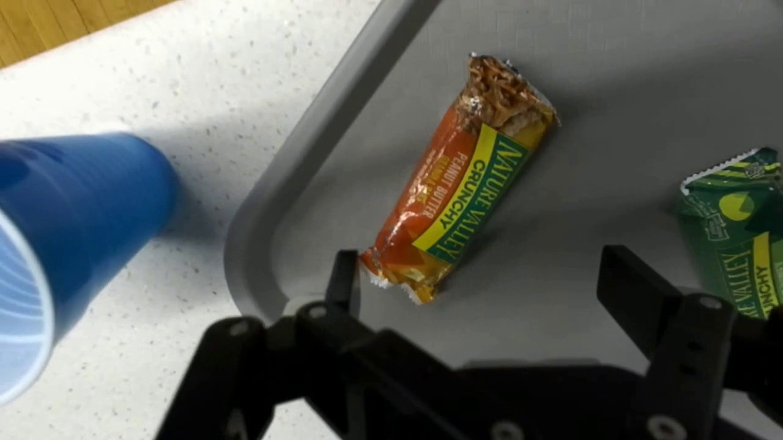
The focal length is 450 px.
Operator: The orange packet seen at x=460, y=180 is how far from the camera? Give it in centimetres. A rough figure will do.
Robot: 21
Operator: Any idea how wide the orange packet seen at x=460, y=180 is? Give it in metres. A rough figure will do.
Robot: 0.04
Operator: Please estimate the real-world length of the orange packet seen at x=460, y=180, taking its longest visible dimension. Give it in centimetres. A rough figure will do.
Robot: 12
